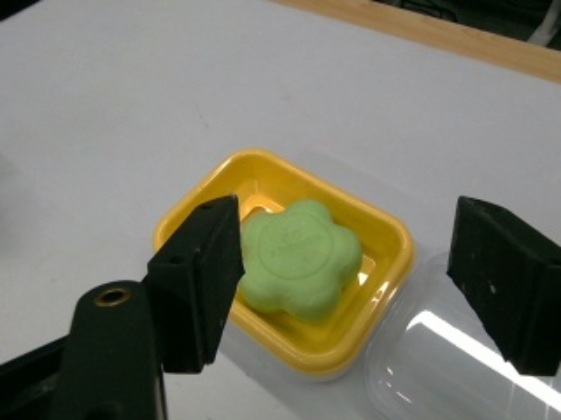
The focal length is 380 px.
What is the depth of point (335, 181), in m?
0.268
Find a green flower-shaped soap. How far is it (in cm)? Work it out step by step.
Pixel: (302, 251)
Endpoints: (299, 317), (303, 200)
Span in the image = √((303 − 299)² + (317 − 200)²) = 117 px
Real span ≈ 6.2 cm
Depth = focal length × real span ÷ span in the image = 380 × 6.2 ÷ 117 = 20.1 cm
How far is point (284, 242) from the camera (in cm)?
19.0
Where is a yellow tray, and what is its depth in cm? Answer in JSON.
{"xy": [318, 347], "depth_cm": 18.7}
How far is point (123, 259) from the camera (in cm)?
24.5
